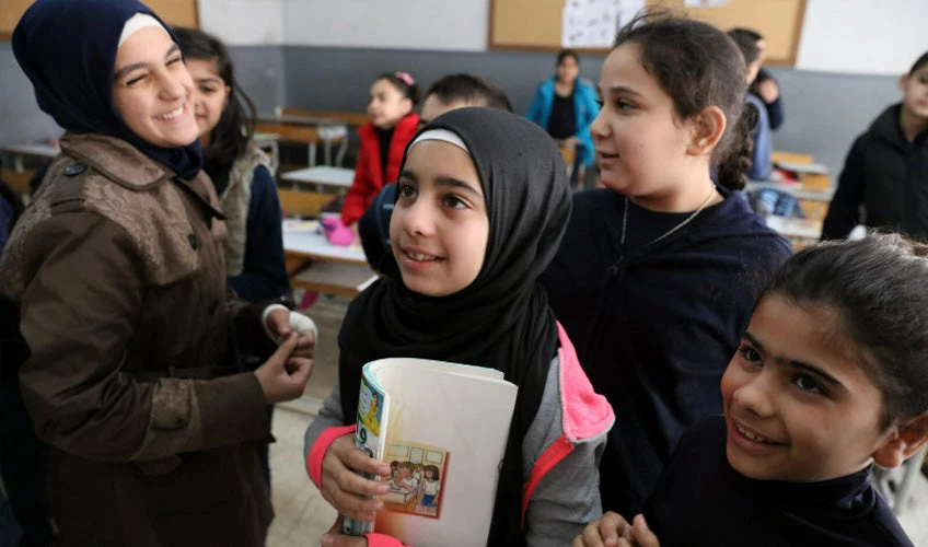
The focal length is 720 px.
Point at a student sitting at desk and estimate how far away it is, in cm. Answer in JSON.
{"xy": [382, 141], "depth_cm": 264.9}
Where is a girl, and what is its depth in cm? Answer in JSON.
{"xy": [664, 241], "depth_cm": 99.4}
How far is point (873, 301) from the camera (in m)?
0.66
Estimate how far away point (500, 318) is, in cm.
81.2
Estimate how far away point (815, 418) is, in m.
0.66
